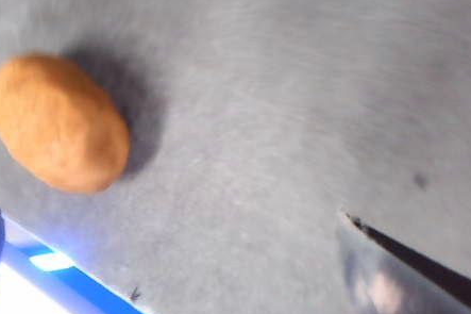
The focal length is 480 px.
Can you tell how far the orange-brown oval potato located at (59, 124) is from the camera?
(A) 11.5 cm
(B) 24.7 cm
B
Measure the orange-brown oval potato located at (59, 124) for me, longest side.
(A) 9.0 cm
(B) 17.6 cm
A
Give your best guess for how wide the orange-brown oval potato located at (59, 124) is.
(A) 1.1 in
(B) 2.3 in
B
